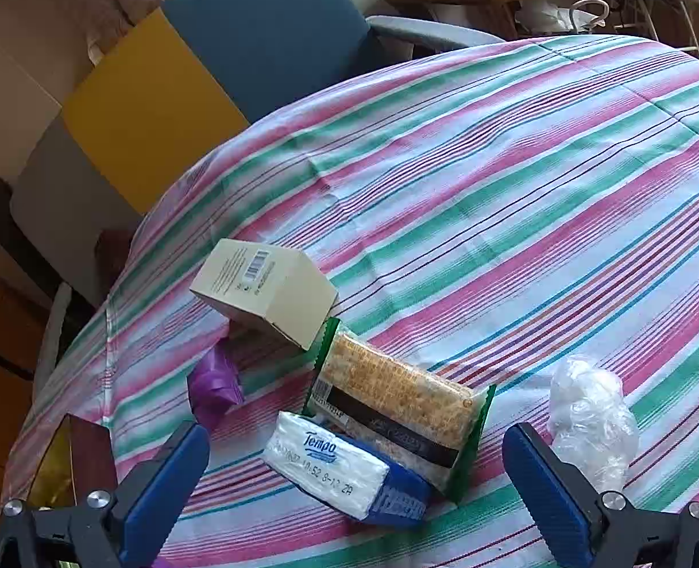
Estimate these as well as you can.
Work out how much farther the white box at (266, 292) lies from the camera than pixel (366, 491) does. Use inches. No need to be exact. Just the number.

4

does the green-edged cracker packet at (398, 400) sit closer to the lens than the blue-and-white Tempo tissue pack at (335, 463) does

No.

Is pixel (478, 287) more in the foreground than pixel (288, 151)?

Yes.

